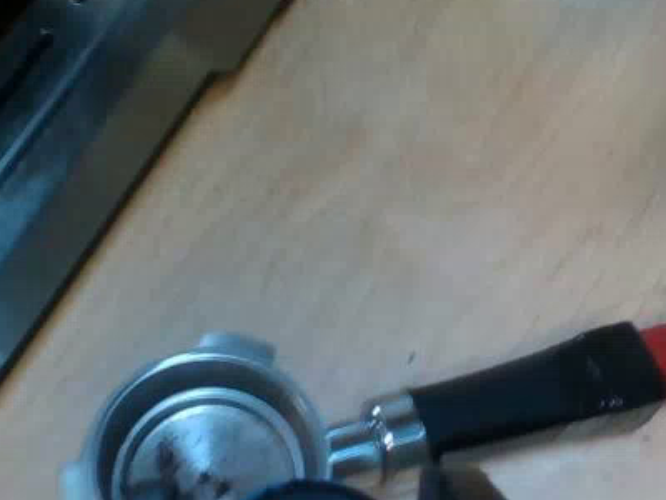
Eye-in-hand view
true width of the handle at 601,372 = 2 cm
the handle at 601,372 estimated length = 7 cm
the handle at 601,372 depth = 28 cm
